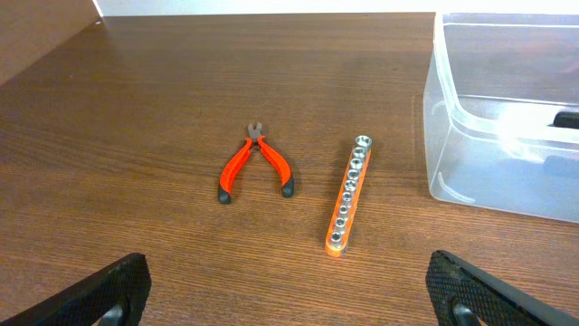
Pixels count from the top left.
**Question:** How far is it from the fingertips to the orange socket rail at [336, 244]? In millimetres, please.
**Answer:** The orange socket rail at [336, 244] lies roughly 140 mm from the fingertips.

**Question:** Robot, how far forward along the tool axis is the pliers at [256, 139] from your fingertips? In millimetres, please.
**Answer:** The remaining forward travel before the fingers are even with the pliers at [256, 139] is 229 mm.

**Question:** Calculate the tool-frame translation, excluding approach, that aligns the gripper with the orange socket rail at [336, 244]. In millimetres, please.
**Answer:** The in-plane displacement from the gripper axis to the orange socket rail at [336, 244] amounts to 37 mm to the right and 84 mm down.

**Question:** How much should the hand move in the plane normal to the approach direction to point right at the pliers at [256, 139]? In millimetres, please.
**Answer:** Aligning the claw with the pliers at [256, 139] in the gripper frame takes 37 mm to the left and 45 mm down.

